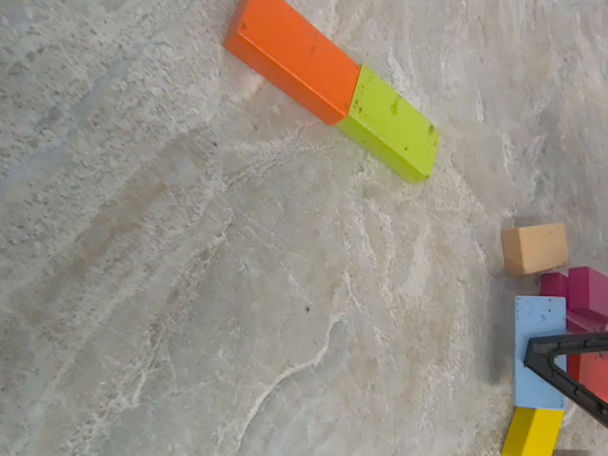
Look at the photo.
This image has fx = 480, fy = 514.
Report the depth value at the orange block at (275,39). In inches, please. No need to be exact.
8 in
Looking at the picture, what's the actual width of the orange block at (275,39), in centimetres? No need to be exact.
3 cm
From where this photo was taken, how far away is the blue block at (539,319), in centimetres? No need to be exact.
30 cm
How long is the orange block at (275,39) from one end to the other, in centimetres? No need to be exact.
6 cm
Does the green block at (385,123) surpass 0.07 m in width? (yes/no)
no
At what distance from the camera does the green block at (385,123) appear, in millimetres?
247 mm
